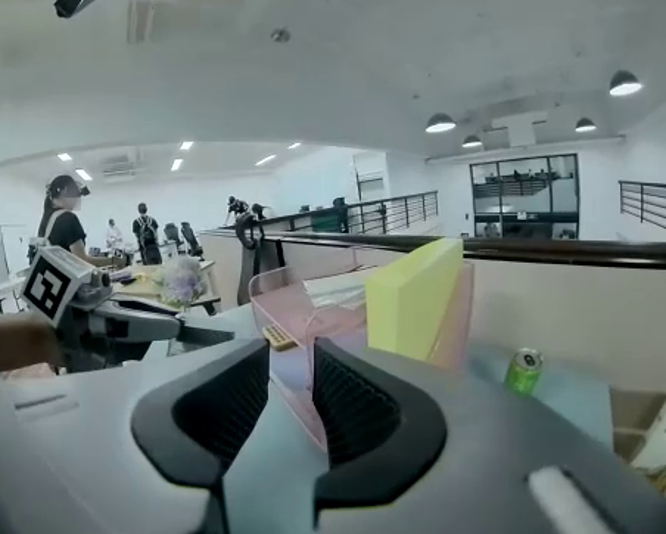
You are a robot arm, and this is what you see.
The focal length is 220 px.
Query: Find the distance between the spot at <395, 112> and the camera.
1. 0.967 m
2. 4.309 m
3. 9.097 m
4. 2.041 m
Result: 2
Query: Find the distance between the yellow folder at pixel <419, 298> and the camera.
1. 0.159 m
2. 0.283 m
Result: 2
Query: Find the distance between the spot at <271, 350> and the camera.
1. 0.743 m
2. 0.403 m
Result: 2
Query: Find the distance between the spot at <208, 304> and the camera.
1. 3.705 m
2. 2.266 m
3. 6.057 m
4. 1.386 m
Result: 4
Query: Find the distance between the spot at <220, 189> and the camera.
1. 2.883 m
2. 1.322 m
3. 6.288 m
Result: 3
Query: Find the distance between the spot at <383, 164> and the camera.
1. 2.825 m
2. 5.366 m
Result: 2
